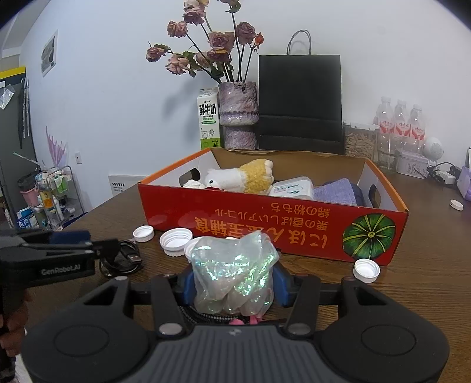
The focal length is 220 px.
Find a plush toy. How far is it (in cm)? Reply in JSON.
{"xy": [252, 178], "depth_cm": 34.7}
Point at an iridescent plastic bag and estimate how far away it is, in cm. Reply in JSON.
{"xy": [232, 272], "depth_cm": 11.8}
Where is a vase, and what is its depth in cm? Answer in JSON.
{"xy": [238, 97], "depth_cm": 61.4}
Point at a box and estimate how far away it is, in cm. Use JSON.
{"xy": [347, 233], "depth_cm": 20.3}
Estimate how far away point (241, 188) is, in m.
0.356
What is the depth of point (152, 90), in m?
0.843
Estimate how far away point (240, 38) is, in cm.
47.3
